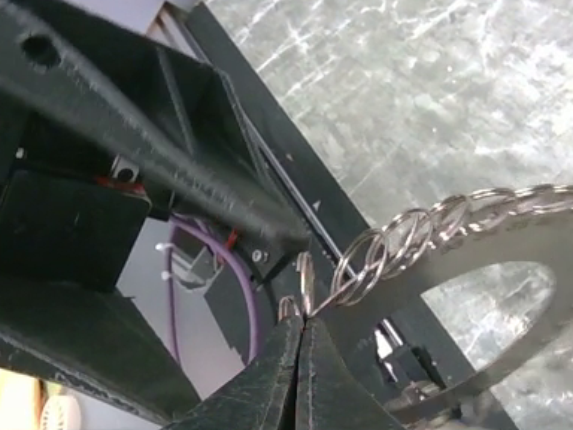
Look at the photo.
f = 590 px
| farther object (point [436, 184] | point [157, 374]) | point [436, 184] |
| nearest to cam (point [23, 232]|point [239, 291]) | point [23, 232] |
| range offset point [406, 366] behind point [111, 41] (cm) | 20.2 |
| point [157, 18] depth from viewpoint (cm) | 72.7 |
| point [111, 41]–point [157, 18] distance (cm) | 58.8 |
